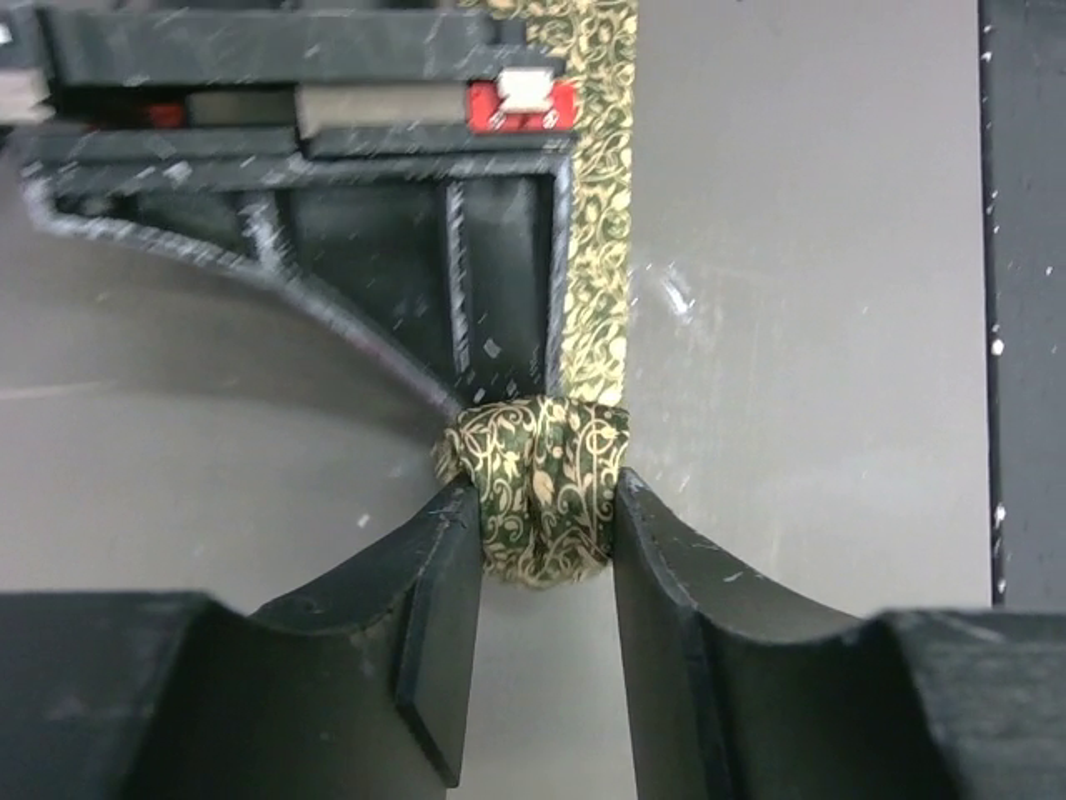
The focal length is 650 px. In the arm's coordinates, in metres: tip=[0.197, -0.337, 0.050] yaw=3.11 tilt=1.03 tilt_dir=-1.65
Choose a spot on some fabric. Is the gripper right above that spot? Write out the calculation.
Fabric: at (542, 457)
Spot straight below the gripper: (545, 484)
Error right in the image ≈ -0.001 m
Error up in the image ≈ 0.005 m
Image right, in the arm's axes = (cos(yaw), sin(yaw)) = (cos(3.11), sin(3.11)) = (-1.000, 0.032)
Image up, in the arm's axes = (-sin(yaw), cos(yaw)) = (-0.032, -1.000)
Move = error right * image right + error up * image up = -0.001 * (-1.000, 0.032) + 0.005 * (-0.032, -1.000) = (0.001, -0.005) m
New position = tip + move = (0.197, -0.337) + (0.001, -0.005) = (0.198, -0.342) m
Distance to move = sqrt(0.001^2 + (-0.005)^2) = 0.005 m
Lined up (within 0.02 m)? 0.005 < 0.02, so yes
